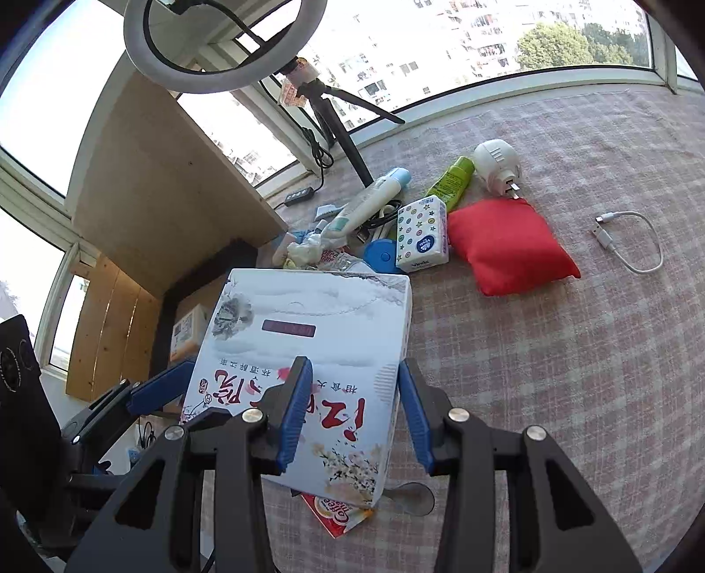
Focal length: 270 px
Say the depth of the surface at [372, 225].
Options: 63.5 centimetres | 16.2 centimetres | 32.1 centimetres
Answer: 32.1 centimetres
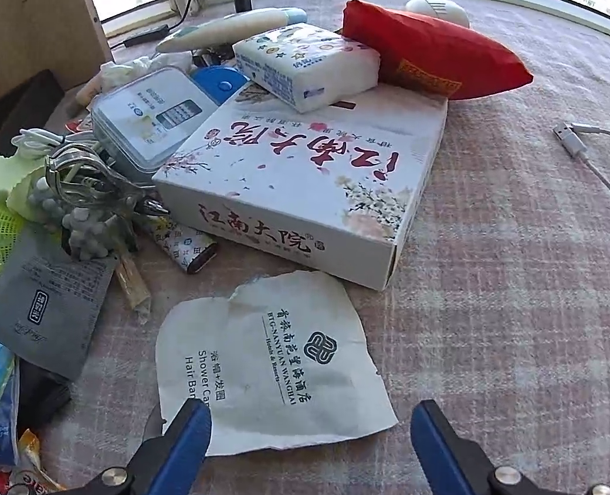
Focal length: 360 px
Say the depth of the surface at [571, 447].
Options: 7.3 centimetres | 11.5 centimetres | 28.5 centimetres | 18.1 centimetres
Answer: 11.5 centimetres
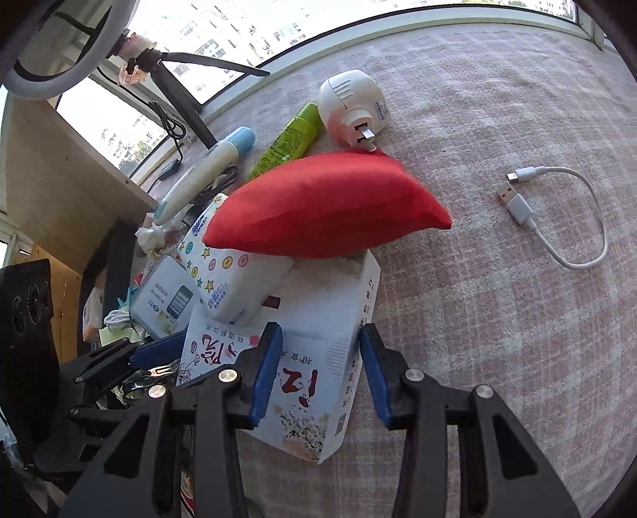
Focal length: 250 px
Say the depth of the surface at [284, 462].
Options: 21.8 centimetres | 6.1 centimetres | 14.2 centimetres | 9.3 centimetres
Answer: 14.2 centimetres
